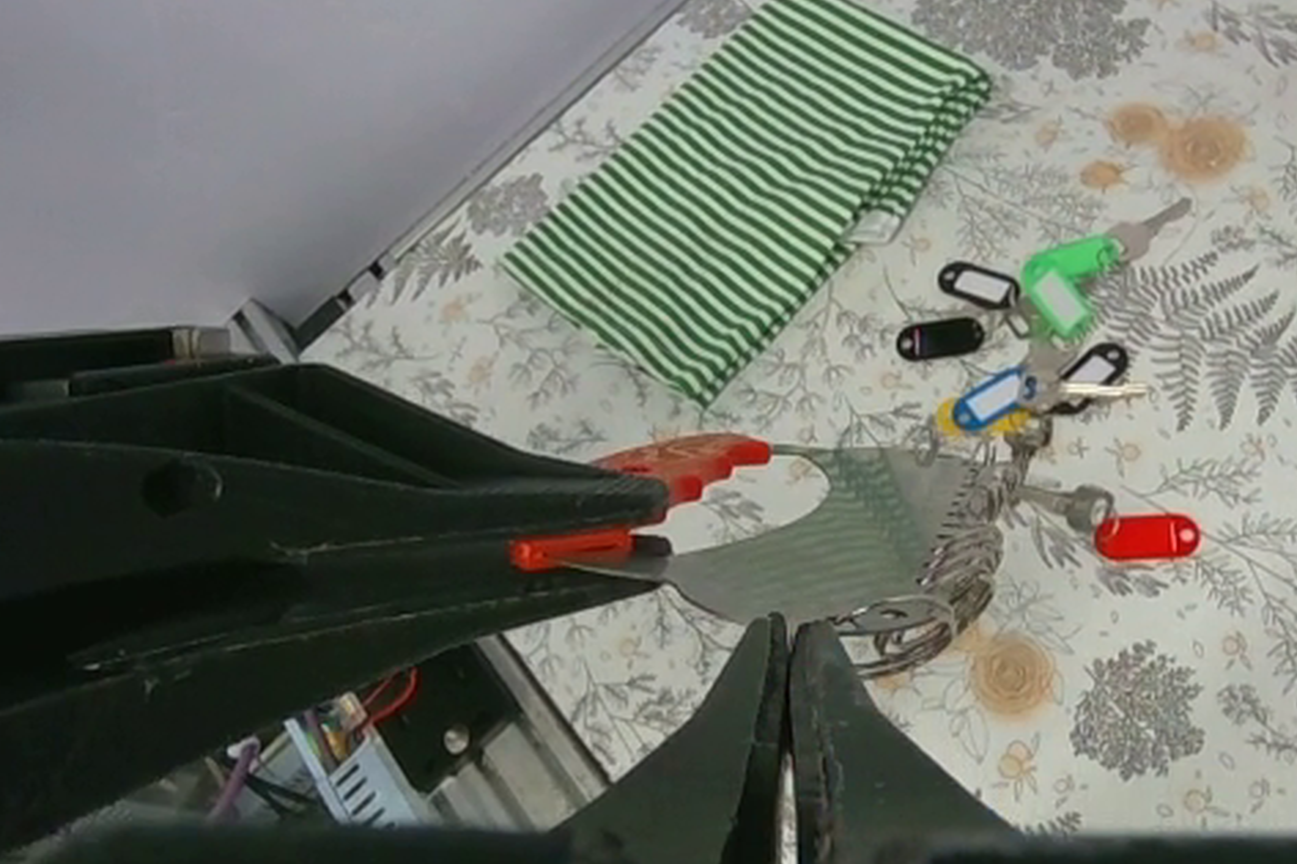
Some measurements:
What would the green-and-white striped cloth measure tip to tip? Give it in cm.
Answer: Approx. 27 cm.
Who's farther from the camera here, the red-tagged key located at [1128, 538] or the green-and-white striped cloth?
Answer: The green-and-white striped cloth.
